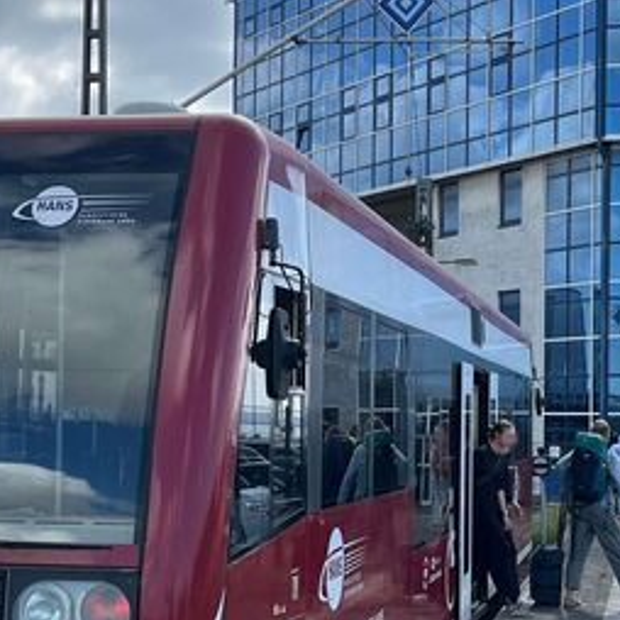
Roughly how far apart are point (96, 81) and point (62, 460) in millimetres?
10356

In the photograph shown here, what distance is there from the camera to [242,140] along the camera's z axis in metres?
5.25

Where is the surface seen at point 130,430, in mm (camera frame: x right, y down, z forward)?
(-602, 408, 4811)

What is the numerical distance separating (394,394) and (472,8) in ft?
126

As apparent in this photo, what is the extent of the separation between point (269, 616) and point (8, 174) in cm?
189

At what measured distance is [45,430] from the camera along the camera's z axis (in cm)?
488

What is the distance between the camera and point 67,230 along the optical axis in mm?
5137

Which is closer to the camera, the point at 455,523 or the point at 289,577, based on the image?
the point at 289,577

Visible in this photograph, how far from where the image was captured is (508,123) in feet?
144

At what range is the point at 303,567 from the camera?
5861 mm

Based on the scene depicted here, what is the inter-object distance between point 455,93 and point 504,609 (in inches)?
1346

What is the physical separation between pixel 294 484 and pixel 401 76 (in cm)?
4266

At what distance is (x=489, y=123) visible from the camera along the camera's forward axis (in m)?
44.5

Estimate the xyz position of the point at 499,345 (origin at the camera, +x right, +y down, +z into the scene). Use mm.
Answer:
(1908, 357, 14225)

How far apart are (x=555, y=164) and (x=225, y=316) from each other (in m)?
38.7

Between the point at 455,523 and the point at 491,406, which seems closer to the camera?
the point at 455,523

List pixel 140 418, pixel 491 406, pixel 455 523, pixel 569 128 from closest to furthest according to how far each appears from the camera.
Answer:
1. pixel 140 418
2. pixel 455 523
3. pixel 491 406
4. pixel 569 128

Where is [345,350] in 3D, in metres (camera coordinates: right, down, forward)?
(0.17, 0.19, 6.80)

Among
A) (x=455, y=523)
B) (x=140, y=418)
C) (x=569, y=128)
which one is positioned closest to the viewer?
(x=140, y=418)

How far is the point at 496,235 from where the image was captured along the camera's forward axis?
44958mm

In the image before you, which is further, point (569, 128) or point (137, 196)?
point (569, 128)

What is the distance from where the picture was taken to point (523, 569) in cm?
1743

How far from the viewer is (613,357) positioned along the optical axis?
4054 cm
